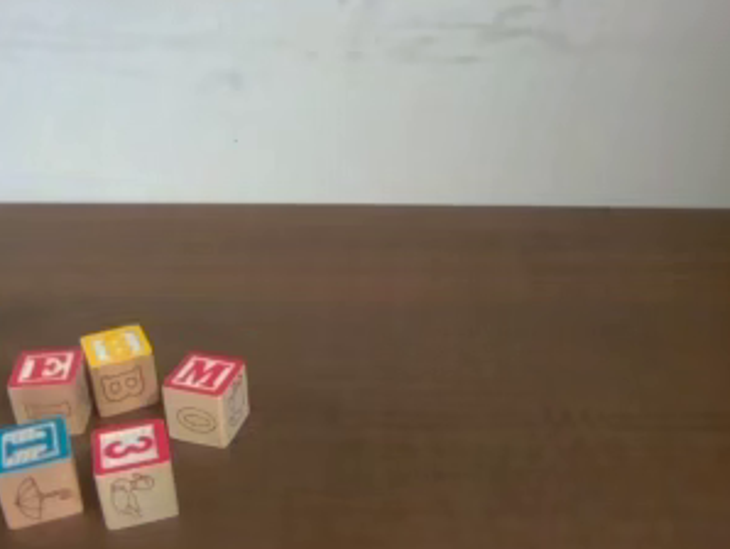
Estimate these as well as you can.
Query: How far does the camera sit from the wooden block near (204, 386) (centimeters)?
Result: about 36.7 cm
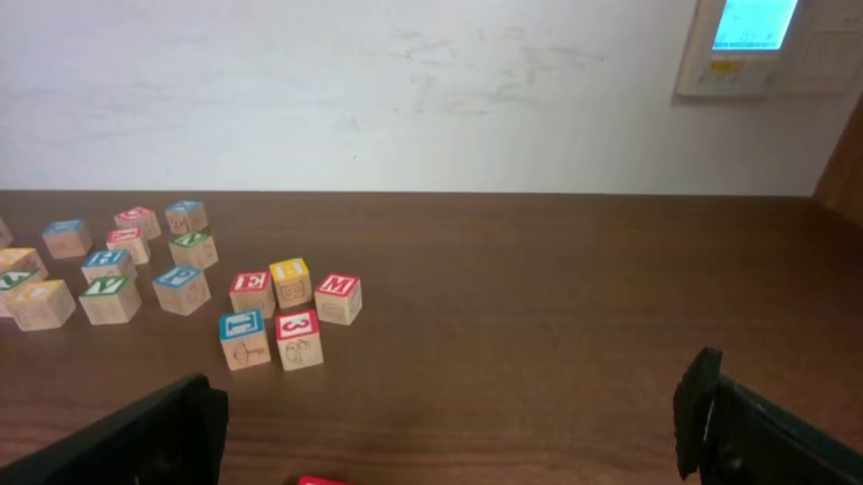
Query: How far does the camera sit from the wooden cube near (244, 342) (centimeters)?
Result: about 32.3 cm
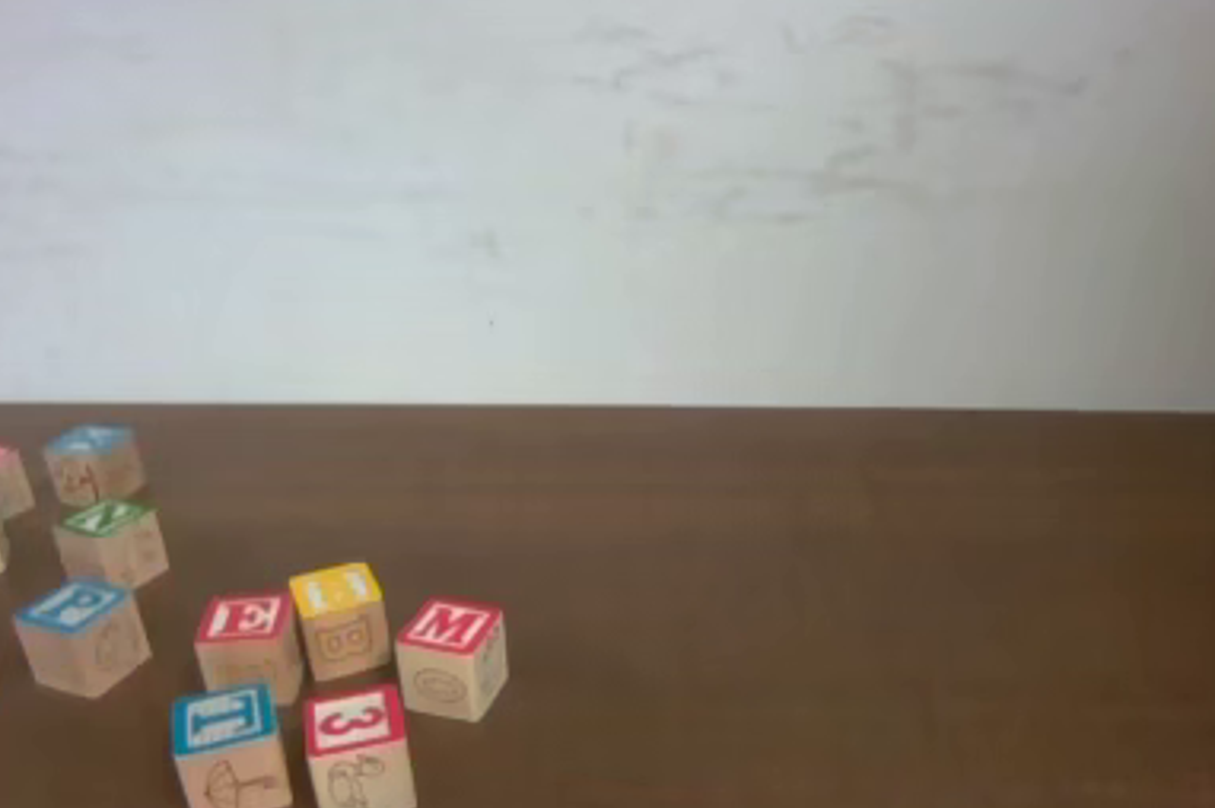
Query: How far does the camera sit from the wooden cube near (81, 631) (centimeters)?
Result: about 37.3 cm
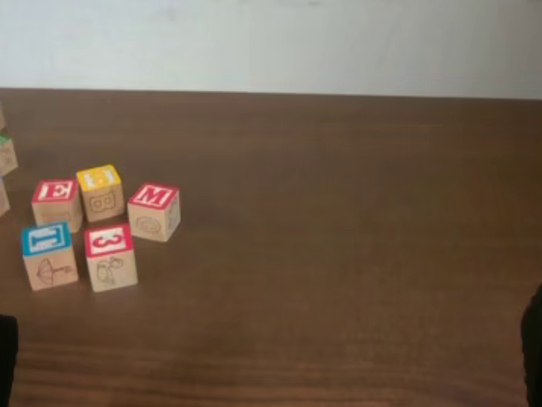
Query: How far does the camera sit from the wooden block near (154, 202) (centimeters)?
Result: about 36.8 cm
